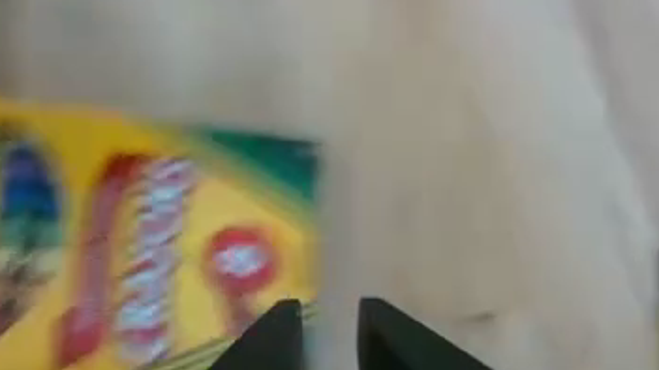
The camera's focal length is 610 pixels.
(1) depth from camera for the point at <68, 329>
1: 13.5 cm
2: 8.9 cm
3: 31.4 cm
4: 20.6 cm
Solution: 1
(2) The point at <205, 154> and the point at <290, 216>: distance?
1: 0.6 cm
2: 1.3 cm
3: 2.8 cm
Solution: 3
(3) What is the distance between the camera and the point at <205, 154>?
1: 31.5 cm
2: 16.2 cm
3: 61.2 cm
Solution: 2
